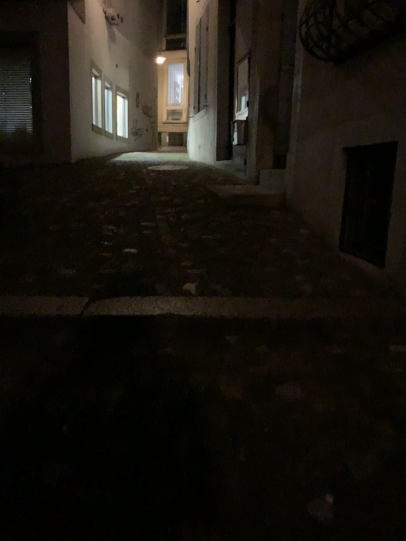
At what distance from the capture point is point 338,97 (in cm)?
322

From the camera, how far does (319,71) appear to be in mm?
3551

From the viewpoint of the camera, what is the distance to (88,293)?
2.39 meters

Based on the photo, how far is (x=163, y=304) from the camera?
226cm

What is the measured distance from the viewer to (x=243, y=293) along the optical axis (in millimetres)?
2490

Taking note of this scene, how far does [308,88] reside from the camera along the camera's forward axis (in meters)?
3.75

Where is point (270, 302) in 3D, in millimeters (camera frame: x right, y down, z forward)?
(362, 199, 2365)

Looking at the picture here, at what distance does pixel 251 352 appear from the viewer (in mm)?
2045

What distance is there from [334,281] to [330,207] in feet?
2.88

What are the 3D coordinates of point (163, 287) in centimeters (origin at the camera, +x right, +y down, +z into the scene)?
(-22, 13, 252)

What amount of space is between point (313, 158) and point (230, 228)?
2.93 ft

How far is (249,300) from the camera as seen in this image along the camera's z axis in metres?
2.36

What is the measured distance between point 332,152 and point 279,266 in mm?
1053

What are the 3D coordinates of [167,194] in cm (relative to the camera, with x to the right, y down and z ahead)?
(-38, -76, 485)

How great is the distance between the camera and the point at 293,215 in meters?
4.17
